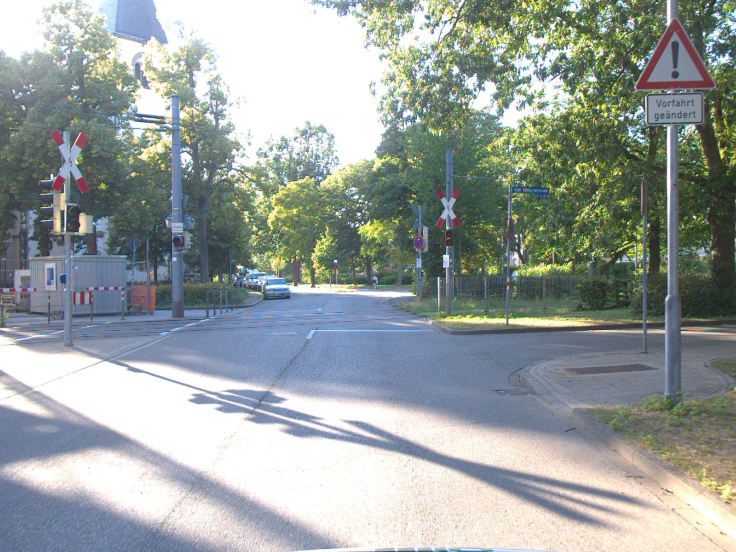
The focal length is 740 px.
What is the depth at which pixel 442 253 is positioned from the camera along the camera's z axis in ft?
134

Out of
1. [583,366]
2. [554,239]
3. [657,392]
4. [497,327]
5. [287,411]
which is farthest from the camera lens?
[554,239]

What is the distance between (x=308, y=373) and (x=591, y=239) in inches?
569

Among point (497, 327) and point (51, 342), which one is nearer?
point (51, 342)

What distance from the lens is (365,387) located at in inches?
414

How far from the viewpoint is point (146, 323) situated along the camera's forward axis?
81.0 ft

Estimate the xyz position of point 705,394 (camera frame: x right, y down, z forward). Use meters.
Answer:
(4.14, 1.39, 8.98)

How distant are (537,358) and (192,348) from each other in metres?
7.34

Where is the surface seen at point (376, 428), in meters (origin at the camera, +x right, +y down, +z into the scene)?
(0.09, 1.51, 7.69)

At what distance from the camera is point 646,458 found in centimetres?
597

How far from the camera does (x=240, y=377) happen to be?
1169cm

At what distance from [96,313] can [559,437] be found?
2422 cm

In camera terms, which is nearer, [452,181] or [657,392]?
[657,392]

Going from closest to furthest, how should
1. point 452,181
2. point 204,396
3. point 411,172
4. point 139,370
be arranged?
point 204,396
point 139,370
point 452,181
point 411,172

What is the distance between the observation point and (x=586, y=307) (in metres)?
26.6

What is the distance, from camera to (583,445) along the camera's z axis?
6.84m

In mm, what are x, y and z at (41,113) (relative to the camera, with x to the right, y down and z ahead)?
(-18382, -8729, 42439)

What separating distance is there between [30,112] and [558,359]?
1620 inches

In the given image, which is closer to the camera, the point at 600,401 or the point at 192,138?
the point at 600,401

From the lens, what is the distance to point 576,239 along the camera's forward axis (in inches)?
901

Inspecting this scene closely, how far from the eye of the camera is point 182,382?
37.4 feet

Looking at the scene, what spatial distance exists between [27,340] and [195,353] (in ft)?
17.4

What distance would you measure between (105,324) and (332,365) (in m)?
14.0
